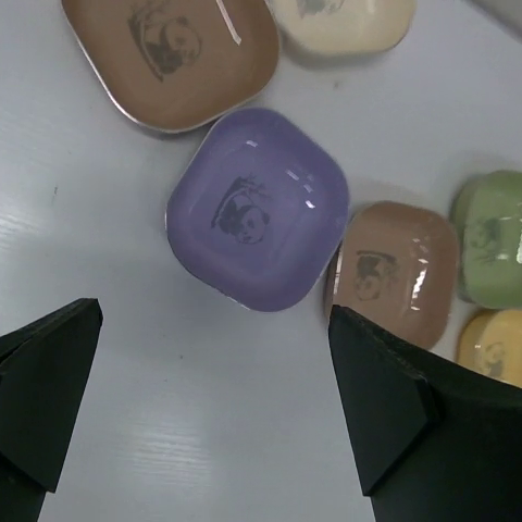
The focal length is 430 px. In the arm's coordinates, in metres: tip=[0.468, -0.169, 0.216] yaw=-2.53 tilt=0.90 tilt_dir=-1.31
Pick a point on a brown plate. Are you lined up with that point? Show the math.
Brown plate: at (176, 62)
Going straight down, the gripper lands at: (118, 273)
Error right in the picture ≈ 0.042 m
Error up in the picture ≈ 0.162 m
Picture right, in the arm's axes = (cos(yaw), sin(yaw)) = (cos(-2.53), sin(-2.53)) = (-0.819, -0.574)
Picture up, in the arm's axes = (-sin(yaw), cos(yaw)) = (0.574, -0.819)
Move = error right · picture right + error up · picture up = 0.042 · (-0.819, -0.574) + 0.162 · (0.574, -0.819) = (0.059, -0.157) m
New position = tip + move = (0.468, -0.169) + (0.059, -0.157) = (0.527, -0.326) m
Distance to move = √(0.059² + (-0.157)²) = 0.168 m
Lined up (within 0.02 m)? 0.168 ≥ 0.02, so no
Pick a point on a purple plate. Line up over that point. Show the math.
Purple plate: at (256, 214)
Going straight down, the gripper lands at: (118, 273)
Error right in the picture ≈ 0.114 m
Error up in the picture ≈ 0.049 m
Picture right, in the arm's axes = (cos(yaw), sin(yaw)) = (cos(-2.53), sin(-2.53)) = (-0.819, -0.574)
Picture up, in the arm's axes = (-sin(yaw), cos(yaw)) = (0.574, -0.819)
Move = error right · picture right + error up · picture up = 0.114 · (-0.819, -0.574) + 0.049 · (0.574, -0.819) = (-0.065, -0.106) m
New position = tip + move = (0.468, -0.169) + (-0.065, -0.106) = (0.403, -0.275) m
Distance to move = √((-0.065)² + (-0.106)²) = 0.124 m
Lined up already (within 0.02 m)? 0.124 ≥ 0.02, so no
